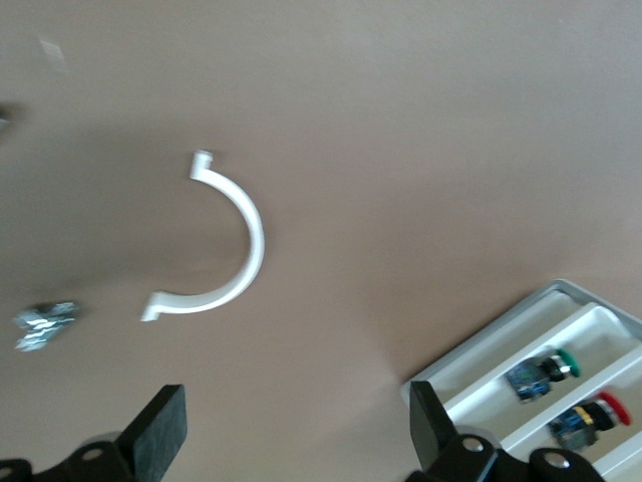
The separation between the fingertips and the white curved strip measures 31.3 cm.
